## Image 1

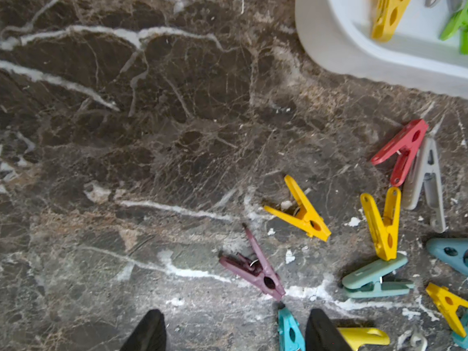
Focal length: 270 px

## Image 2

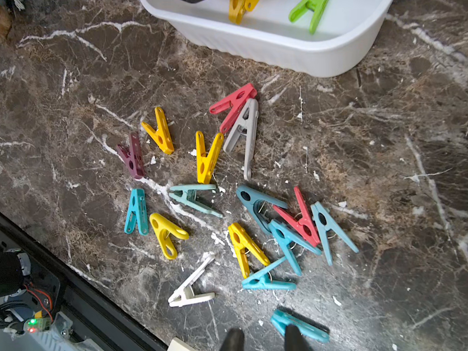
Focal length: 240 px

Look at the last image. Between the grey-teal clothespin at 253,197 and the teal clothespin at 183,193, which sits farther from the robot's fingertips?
teal clothespin
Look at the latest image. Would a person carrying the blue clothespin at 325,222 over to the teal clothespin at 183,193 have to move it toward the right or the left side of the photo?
left
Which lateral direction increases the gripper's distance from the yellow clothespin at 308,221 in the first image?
left
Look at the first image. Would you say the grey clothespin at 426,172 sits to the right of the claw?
yes
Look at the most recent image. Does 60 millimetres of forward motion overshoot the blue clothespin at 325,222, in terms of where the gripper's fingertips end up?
no
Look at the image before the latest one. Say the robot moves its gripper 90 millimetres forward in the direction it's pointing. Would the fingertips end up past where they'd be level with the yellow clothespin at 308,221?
no
